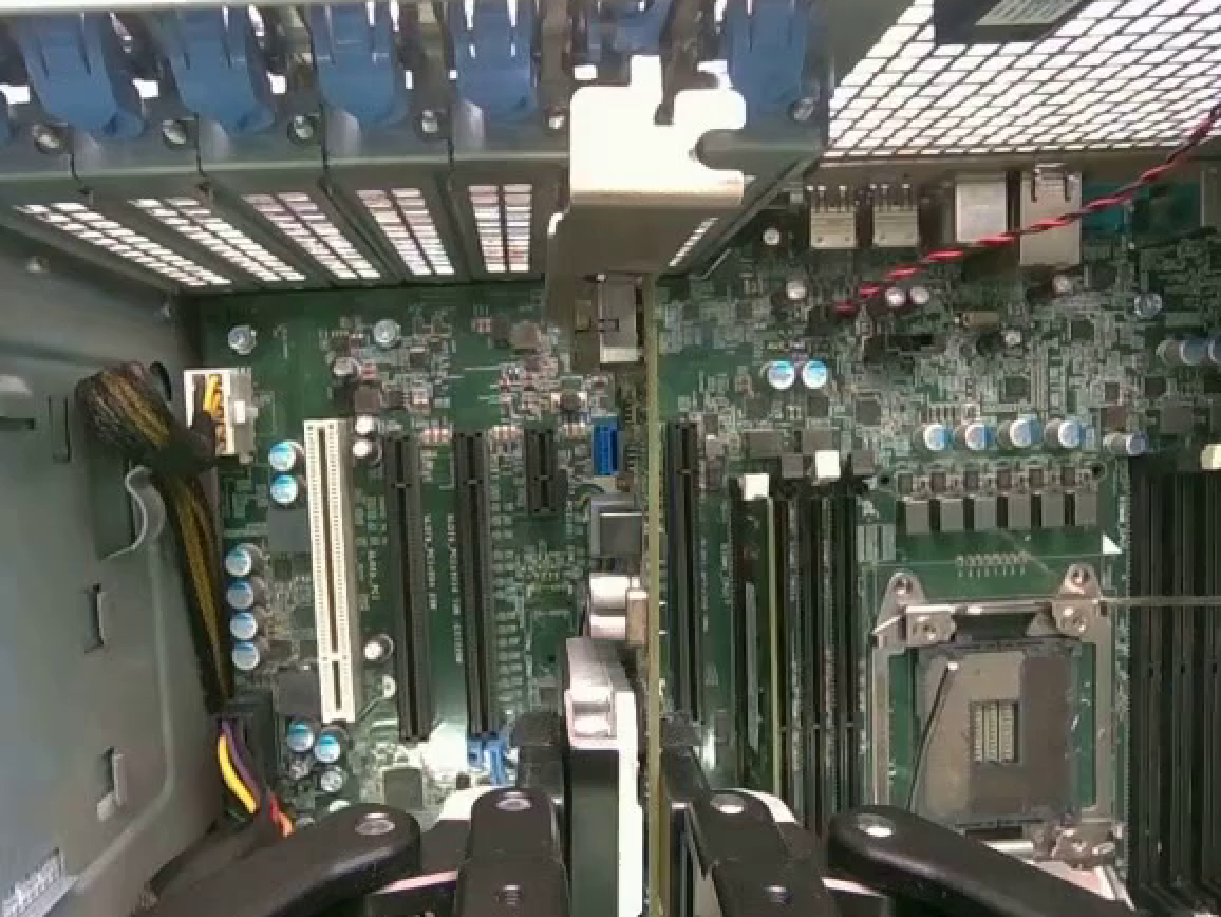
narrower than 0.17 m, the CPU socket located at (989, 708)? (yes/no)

yes

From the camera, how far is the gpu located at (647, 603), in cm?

approximately 14.2 cm

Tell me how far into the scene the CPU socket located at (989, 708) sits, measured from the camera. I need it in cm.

approximately 25.5 cm

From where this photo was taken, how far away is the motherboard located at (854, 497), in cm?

approximately 24.3 cm

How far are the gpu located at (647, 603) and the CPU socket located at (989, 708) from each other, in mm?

approximately 171 mm

